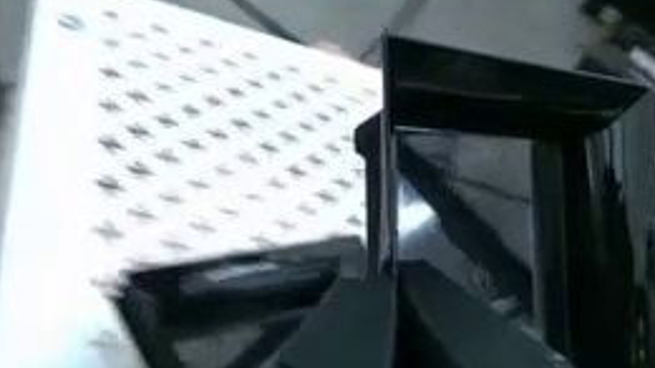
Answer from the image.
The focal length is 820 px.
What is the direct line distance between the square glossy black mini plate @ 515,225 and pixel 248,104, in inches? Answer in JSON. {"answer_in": 5.3}
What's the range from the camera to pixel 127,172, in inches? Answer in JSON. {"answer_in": 8.0}
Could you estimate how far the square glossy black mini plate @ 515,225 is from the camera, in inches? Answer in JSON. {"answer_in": 5.3}
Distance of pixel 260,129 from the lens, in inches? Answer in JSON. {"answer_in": 9.7}
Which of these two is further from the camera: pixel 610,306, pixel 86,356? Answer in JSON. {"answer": "pixel 86,356"}
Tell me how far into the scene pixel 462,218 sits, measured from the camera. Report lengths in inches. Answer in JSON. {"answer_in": 5.2}
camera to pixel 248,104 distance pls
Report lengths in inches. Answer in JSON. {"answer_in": 10.0}
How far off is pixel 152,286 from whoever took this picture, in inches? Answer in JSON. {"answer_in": 5.8}
